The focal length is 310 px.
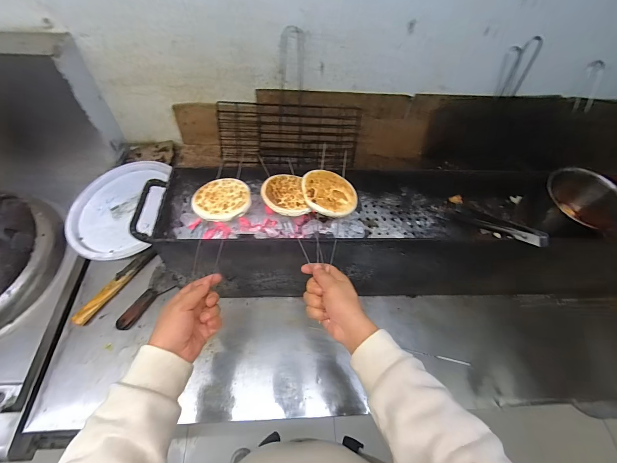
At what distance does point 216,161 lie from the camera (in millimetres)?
979

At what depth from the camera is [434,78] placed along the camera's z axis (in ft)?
2.840

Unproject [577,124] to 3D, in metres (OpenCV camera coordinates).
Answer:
(0.806, -0.321, 0.915)

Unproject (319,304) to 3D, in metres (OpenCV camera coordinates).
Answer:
(0.018, 0.117, 0.487)

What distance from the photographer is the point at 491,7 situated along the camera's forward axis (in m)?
0.735

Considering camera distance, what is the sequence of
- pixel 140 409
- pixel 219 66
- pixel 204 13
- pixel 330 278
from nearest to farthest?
1. pixel 140 409
2. pixel 330 278
3. pixel 204 13
4. pixel 219 66

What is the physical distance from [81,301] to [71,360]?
0.130 m

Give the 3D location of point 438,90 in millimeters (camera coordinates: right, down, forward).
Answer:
(379, -411, 891)

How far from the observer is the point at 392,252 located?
594 millimetres

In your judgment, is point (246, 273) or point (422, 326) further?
point (422, 326)

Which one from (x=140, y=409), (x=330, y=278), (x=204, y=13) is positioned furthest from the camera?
(x=204, y=13)

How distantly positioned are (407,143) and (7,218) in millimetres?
1121

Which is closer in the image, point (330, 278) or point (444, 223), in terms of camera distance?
point (330, 278)

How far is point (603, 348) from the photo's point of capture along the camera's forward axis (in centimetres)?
78.6

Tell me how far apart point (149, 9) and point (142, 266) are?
0.600 meters

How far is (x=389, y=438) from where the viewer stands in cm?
37.2

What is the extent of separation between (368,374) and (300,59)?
28.85 inches

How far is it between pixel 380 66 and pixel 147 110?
685 mm

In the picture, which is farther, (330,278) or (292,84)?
(292,84)

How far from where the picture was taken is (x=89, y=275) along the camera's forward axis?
754mm

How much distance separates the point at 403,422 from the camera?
14.04 inches

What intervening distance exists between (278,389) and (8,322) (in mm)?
657

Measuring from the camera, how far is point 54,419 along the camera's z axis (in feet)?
2.051
